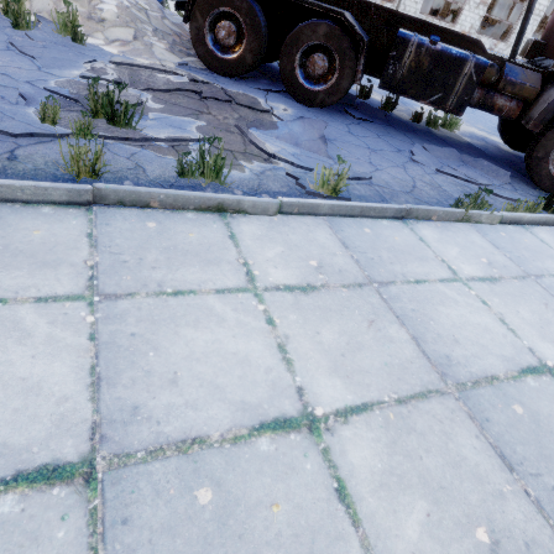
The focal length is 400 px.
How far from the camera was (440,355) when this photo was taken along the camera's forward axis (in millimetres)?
2675

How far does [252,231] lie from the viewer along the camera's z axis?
3304 millimetres

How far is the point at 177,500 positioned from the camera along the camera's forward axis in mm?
1621

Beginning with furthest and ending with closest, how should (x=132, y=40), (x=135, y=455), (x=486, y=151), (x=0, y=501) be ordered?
(x=486, y=151) → (x=132, y=40) → (x=135, y=455) → (x=0, y=501)

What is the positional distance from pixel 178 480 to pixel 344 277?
1916 mm

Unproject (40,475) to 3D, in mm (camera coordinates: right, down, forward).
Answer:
(-911, 765, 1582)

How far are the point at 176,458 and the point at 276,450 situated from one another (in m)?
0.45

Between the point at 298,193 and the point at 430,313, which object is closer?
the point at 430,313

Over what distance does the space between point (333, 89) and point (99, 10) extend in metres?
4.15

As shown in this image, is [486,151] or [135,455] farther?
[486,151]

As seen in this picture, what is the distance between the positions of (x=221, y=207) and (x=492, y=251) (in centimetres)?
293

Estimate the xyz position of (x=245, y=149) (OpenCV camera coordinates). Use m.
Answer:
(-0.36, -1.51, 4.66)

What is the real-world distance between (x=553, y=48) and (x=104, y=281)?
8247 millimetres

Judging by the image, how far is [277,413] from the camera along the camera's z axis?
79.9 inches

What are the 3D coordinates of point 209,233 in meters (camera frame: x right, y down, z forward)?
(-0.52, -0.35, 3.14)

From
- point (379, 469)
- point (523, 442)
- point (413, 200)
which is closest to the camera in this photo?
point (379, 469)

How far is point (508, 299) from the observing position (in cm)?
347

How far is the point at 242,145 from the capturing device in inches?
186

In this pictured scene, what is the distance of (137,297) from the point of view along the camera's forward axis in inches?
95.5

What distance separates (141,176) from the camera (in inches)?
140

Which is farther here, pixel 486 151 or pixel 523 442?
pixel 486 151

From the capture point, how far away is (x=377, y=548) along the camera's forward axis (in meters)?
1.65

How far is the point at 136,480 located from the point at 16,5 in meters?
7.39
